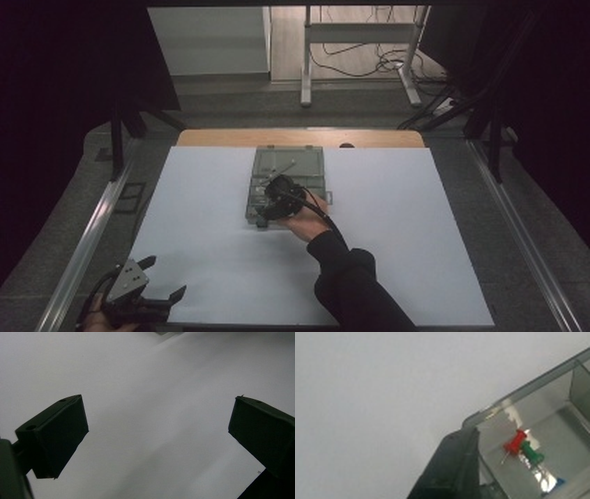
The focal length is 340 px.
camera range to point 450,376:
22 cm
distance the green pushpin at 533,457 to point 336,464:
11 cm
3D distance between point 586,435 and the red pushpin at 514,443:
4 cm
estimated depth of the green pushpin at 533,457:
18 cm
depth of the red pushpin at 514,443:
18 cm
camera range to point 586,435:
18 cm
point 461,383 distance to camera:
21 cm
